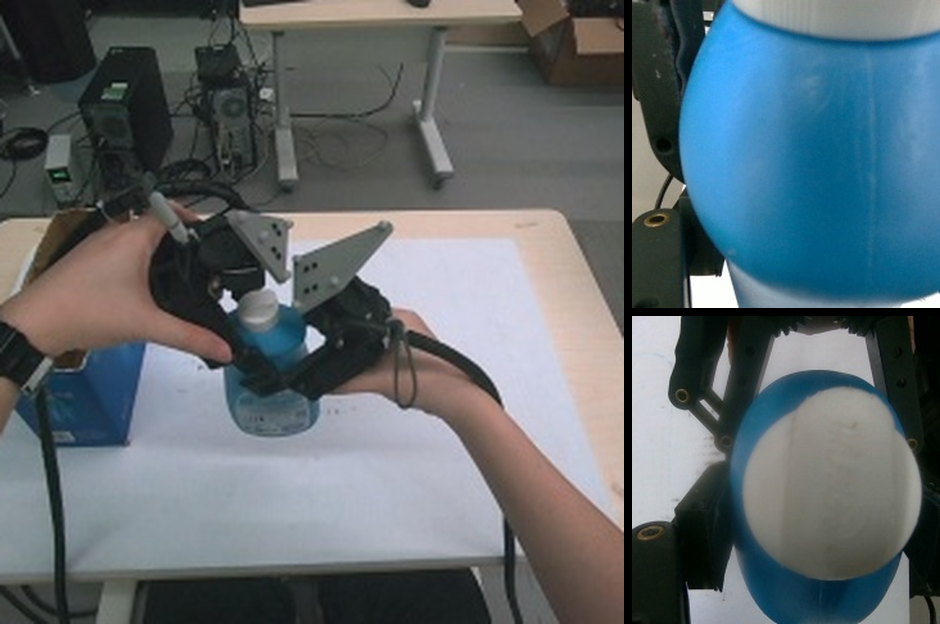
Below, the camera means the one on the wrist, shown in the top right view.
Has the blue shoulder near [844, 159] got more than 10 centimetres of space between it and the camera? Write 1 for yes and 0 for no. -> 0
Measure the spot at pixel [796, 46] to the spot at pixel [809, 181], straight line. (in cm) -> 2.5 centimetres or so.
need distance the spot at pixel [867, 128] to the spot at pixel [756, 94]
(in cm) -> About 2.2 centimetres.
Please report the distance between the lens and the spot at pixel [935, 46]. (in cm) -> Maybe 5.2 centimetres.
